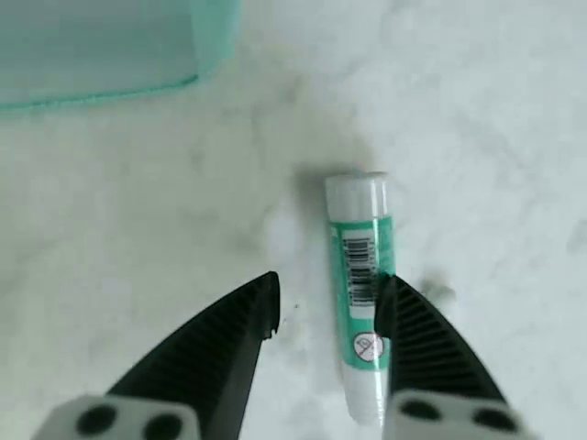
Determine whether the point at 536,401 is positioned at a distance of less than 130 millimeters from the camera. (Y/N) N
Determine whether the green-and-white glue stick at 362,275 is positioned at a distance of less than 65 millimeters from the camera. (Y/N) N
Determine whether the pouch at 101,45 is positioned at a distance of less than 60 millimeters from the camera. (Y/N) N
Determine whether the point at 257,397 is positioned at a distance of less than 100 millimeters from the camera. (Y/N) N
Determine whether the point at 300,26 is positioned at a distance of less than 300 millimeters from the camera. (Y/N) Y
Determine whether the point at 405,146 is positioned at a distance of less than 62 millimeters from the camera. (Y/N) N
